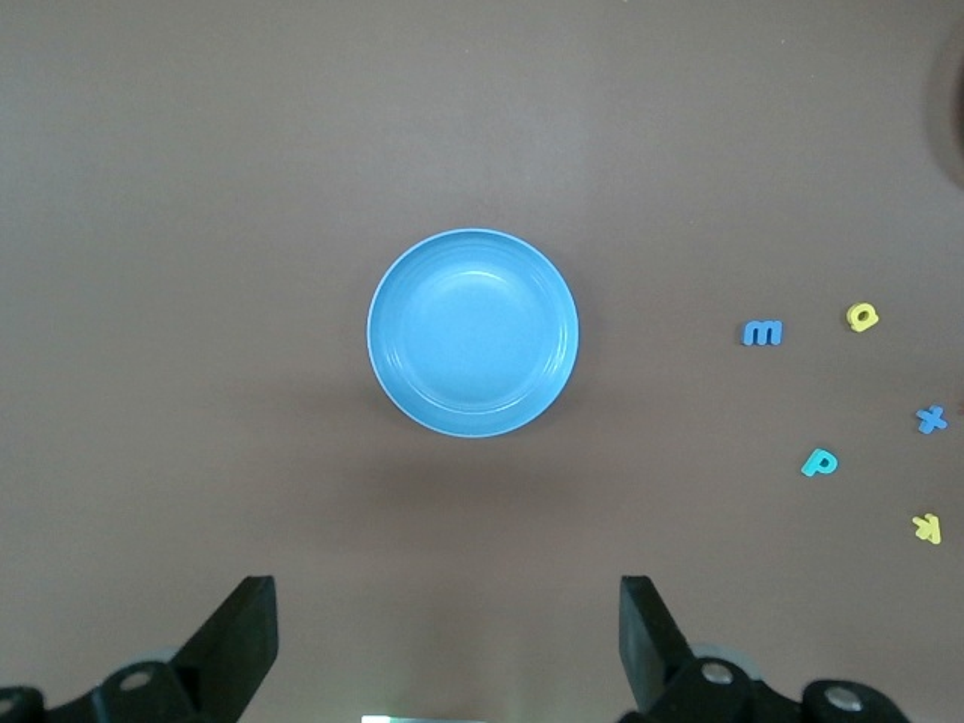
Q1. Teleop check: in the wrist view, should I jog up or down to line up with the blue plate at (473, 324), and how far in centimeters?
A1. Up by 6.9 centimetres

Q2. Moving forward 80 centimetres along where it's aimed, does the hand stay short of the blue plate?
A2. No

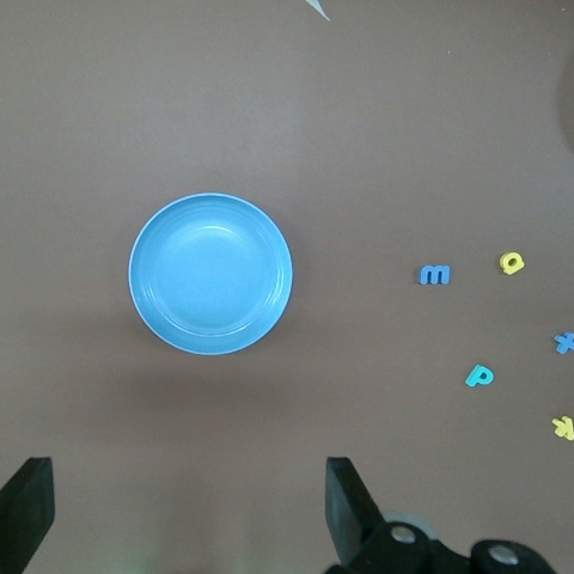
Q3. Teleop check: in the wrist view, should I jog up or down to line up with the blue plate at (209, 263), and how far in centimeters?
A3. Up by 6.1 centimetres

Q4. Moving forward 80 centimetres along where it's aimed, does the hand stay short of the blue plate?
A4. No

